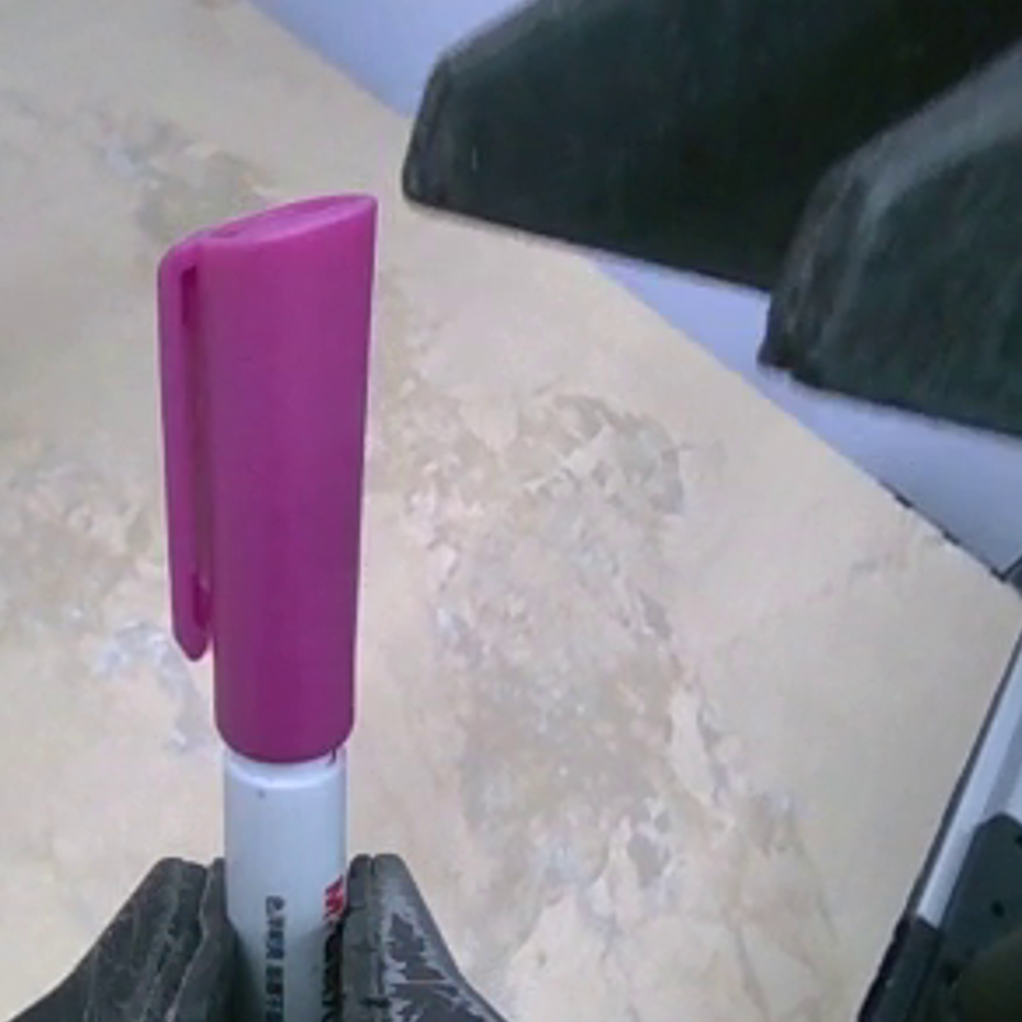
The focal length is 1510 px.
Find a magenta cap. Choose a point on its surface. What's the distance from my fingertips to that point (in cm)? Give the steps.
Where the fingertips would meet: at (296, 883), depth ≈ 14.8 cm
Magenta cap: at (260, 281), depth ≈ 9.8 cm
Ahead = object depth - fingertip depth = 9.8 - 14.8 = -5.0 cm
Right of the fingertips ≈ 0.0 cm
Down from the fingertips ≈ -4.7 cm
Total distance = sqrt(ahead^2 + right^2 + down^2) = sqrt((-5.0)^2 + 0.0^2 + (-4.7)^2) = 6.9 cm
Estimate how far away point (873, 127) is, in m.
0.142
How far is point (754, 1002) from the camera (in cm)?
53.3
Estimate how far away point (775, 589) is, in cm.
66.0
